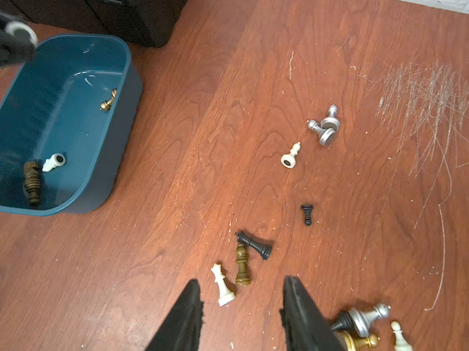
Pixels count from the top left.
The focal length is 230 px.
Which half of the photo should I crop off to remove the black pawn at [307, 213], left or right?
right
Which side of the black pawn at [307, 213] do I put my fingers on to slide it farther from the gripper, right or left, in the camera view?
left
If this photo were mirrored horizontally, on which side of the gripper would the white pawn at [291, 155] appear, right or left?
left
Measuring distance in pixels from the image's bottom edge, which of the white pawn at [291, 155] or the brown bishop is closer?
the brown bishop
